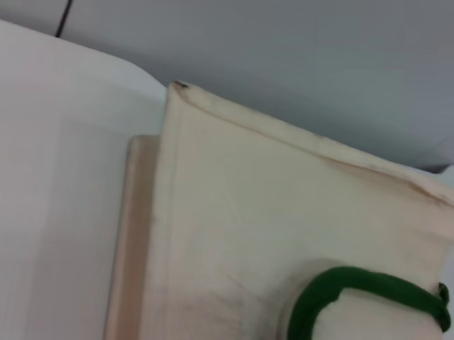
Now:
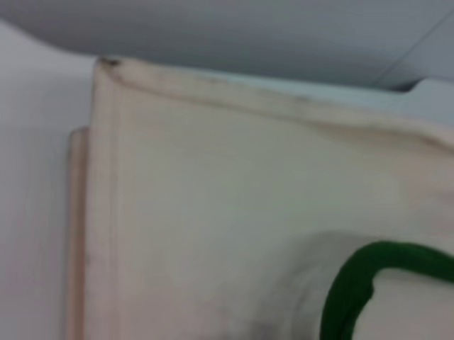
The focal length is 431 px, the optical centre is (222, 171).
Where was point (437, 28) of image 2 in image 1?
out of view
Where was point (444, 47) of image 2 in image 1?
out of view
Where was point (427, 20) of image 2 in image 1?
out of view
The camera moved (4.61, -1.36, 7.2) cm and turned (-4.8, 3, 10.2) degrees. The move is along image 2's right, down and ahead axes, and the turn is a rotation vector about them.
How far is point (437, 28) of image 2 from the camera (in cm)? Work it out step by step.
Same point in image 1: out of view, so can't triangulate
Depth ≈ 51.4 cm
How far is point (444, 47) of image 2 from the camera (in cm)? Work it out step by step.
Same point in image 1: out of view, so can't triangulate
Depth ≈ 54.9 cm
